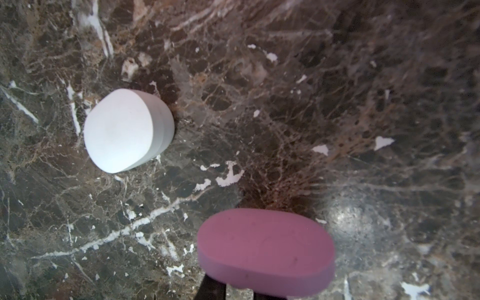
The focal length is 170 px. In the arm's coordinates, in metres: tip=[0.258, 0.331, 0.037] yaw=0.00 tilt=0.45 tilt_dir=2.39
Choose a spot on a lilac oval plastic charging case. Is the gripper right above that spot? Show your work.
Lilac oval plastic charging case: at (267, 251)
Where the gripper would land: (247, 228)
Error right in the image ≈ 0.020 m
Error up in the image ≈ 0.022 m (measured in the arm's xy plane; from this camera angle, the point appears below the landing spot)
Image right, in the arm's axes = (cos(yaw), sin(yaw)) = (cos(0.00), sin(0.00)) = (1.000, 0.000)
Image up, in the arm's axes = (-sin(yaw), cos(yaw)) = (0.000, 1.000)
Move = error right · image right + error up · image up = 0.020 · (1.000, 0.000) + 0.022 · (0.000, 1.000) = (0.020, 0.022) m
New position = tip + move = (0.258, 0.331) + (0.020, 0.022) = (0.278, 0.353) m
Length of the move = √(0.020² + 0.022²) = 0.030 m
Lined up (within 0.02 m)? 0.030 ≥ 0.02, so no
